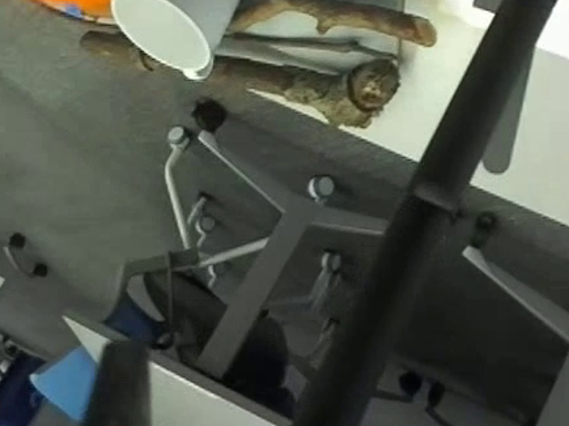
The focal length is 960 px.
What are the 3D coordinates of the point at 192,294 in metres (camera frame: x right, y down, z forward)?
(-0.271, 0.240, 2.790)

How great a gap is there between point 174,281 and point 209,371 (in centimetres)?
43.1

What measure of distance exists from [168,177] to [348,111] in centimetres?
236.9

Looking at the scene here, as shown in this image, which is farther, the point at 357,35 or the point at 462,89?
the point at 357,35

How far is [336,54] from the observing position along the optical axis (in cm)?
79.1

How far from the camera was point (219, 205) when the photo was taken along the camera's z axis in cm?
322.8

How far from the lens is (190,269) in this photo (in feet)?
9.325

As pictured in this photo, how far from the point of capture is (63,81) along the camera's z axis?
3.188 meters

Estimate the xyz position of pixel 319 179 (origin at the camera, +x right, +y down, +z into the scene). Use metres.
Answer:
(0.096, -0.093, 2.728)

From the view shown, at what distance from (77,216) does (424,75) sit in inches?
149.55

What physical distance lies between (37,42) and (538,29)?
2.838 m

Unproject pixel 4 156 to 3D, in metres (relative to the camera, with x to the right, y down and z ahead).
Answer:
(-1.247, -0.253, 4.201)

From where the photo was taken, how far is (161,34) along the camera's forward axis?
76.3 cm

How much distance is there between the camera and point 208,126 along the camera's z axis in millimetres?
2783

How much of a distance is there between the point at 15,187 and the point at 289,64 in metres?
3.905

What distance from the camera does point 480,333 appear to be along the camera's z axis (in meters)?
2.843

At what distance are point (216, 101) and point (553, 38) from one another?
2.127 metres

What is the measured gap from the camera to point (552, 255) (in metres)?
2.259

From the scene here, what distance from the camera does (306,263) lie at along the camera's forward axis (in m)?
3.168
